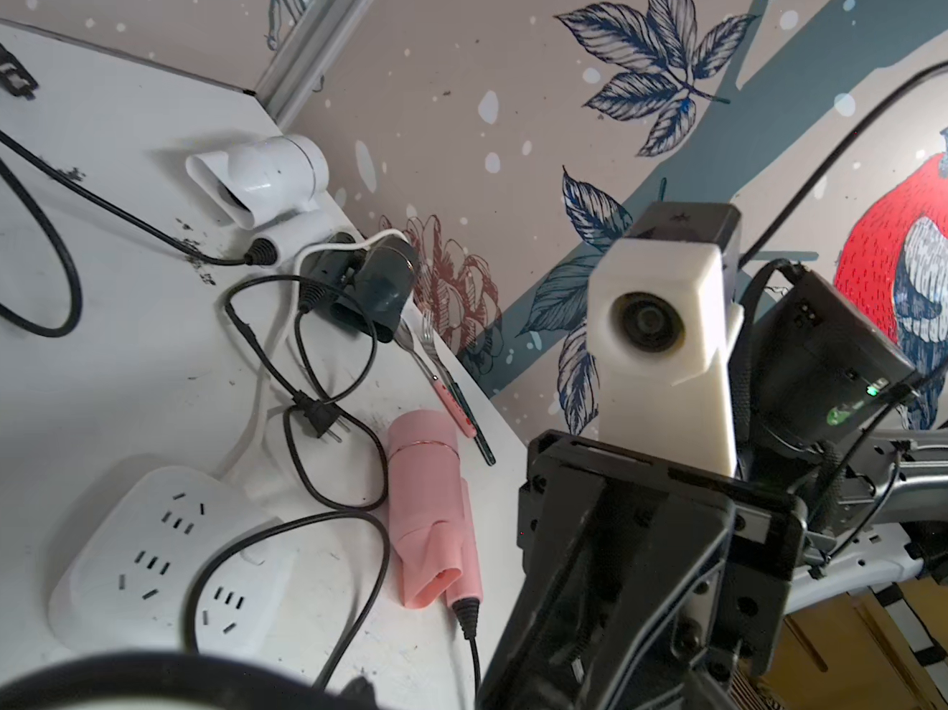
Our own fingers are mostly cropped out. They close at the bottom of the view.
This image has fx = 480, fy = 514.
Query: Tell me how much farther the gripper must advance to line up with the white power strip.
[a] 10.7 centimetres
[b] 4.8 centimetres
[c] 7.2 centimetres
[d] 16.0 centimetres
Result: [d]
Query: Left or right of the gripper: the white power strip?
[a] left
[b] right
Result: [a]
